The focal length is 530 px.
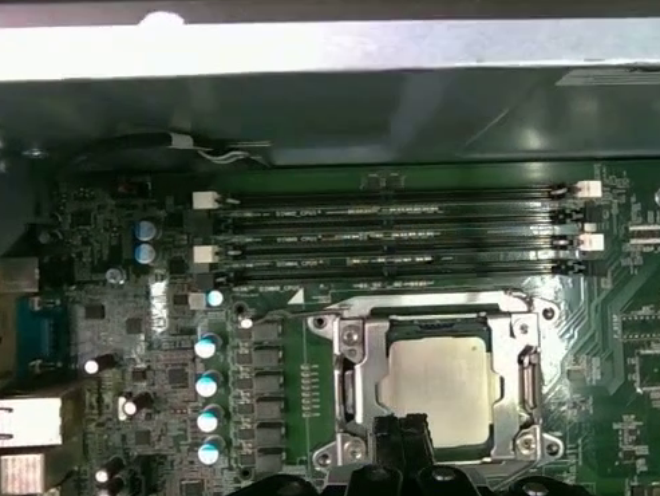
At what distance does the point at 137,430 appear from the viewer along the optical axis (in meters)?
0.221

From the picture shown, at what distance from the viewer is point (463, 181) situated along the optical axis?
0.215 metres

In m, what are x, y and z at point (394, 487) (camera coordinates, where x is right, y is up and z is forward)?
(0.013, -0.047, 0.106)

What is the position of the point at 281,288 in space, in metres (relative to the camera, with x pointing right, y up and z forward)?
(-0.019, -0.016, 0.219)

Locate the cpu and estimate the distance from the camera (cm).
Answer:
(439,382), 20.9 cm

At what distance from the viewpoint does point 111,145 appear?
16.2 centimetres

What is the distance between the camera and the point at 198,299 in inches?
8.55

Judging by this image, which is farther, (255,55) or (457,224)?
(457,224)

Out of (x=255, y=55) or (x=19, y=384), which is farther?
(x=19, y=384)

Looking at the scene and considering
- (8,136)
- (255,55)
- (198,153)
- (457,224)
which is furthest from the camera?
(457,224)

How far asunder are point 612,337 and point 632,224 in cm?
4.8

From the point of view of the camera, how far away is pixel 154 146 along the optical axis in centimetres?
16.8

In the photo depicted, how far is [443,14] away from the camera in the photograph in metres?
0.068

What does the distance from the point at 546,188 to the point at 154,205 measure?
0.160 m

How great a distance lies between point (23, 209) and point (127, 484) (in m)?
0.113

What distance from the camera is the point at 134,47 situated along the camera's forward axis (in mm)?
69

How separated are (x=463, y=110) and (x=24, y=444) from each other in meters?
0.184

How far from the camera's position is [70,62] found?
7.0 centimetres
